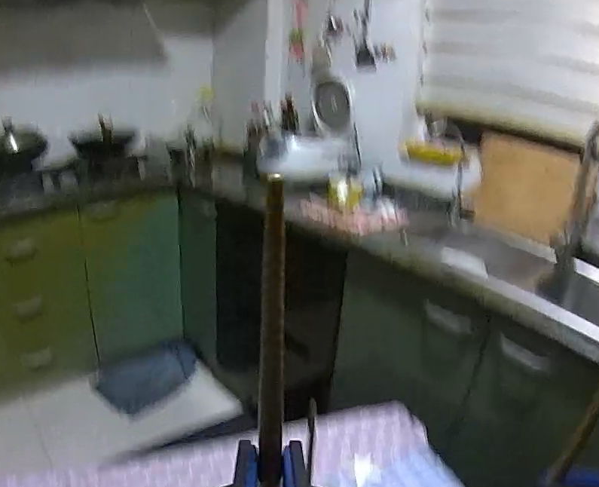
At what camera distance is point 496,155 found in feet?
4.451

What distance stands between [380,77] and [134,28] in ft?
3.865

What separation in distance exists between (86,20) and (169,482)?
2040 mm

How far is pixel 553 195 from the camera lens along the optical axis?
3.963ft

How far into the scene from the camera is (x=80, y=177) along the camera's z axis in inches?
65.77

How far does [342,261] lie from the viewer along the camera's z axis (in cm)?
115.3

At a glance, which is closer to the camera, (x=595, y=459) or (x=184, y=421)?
(x=595, y=459)

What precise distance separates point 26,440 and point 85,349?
449mm

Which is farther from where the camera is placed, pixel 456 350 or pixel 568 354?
pixel 456 350

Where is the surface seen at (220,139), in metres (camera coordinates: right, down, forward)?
(-0.391, -0.542, 2.311)

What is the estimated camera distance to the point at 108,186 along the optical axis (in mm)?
1585

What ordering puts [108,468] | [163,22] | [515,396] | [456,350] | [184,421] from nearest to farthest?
1. [108,468]
2. [515,396]
3. [456,350]
4. [184,421]
5. [163,22]

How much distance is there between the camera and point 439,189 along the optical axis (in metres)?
1.547

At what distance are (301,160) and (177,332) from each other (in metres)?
0.948

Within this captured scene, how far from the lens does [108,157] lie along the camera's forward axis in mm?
1749

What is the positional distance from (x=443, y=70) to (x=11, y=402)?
2070mm

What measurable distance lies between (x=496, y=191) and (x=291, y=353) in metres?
0.811

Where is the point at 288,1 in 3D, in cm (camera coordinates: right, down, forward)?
(-2.8, -111.9, 191.8)

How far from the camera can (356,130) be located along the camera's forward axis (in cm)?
176.0

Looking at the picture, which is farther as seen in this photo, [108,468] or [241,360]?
[241,360]

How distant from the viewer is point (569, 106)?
1200 millimetres

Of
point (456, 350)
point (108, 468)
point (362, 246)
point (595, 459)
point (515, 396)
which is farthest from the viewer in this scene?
point (362, 246)

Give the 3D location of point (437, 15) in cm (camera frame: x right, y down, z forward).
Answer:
(49.8, -84.7, 149.2)
